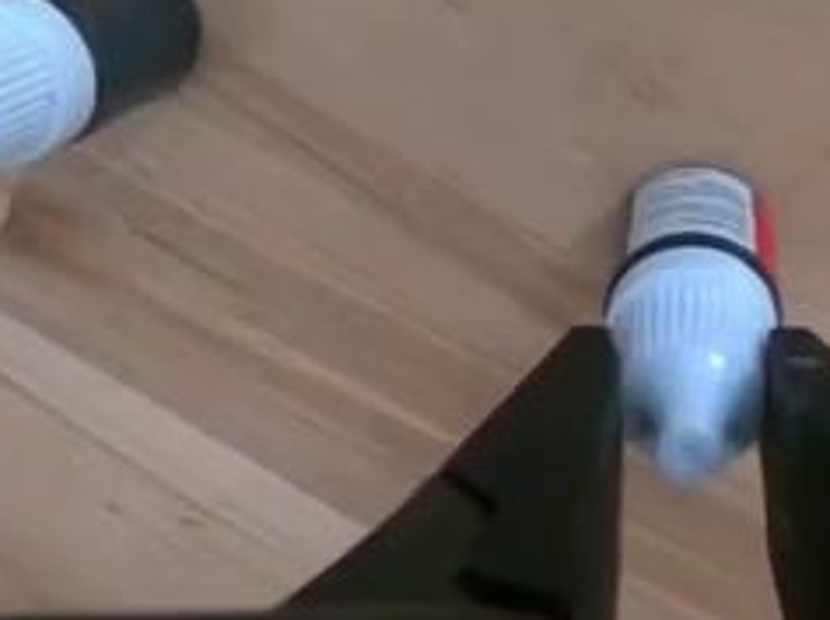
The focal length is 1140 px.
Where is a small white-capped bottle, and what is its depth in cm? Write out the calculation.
Location: (691, 313)
Endpoints: (606, 306), (763, 340)
Span in the image = √((763 − 606)² + (340 − 306)²) = 161 px
Real span ≈ 1.6 cm
Depth = focal length × real span ÷ span in the image = 1140 × 1.6 ÷ 161 = 11.3 cm
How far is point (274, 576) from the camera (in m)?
0.17
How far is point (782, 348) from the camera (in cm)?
10.0
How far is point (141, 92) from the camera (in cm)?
12.8
